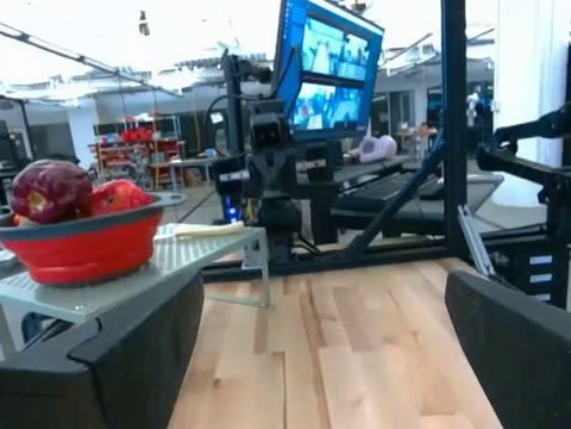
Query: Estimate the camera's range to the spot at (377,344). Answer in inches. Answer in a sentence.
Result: The spot at (377,344) sits 17.5 inches from the camera.
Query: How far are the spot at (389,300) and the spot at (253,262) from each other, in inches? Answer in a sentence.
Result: The distance from the spot at (389,300) to the spot at (253,262) is 11.1 inches.
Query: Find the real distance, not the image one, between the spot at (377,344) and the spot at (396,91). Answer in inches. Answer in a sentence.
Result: From the spot at (377,344) to the spot at (396,91) it is 136.7 inches.
